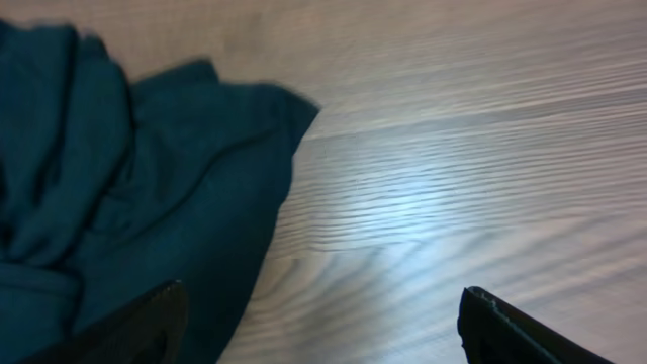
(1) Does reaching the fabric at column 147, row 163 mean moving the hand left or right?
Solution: Left, that's it.
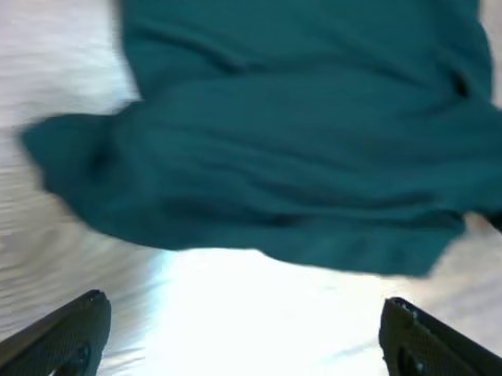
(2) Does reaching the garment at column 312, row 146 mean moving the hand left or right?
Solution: Right, that's it.
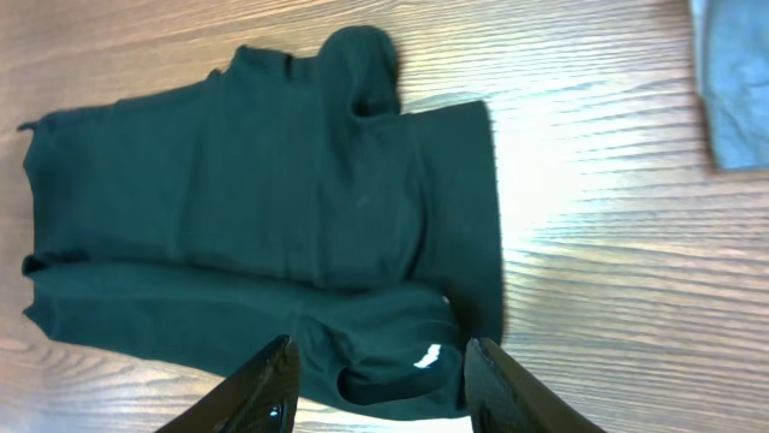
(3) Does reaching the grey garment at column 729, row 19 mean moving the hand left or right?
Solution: Right, that's it.
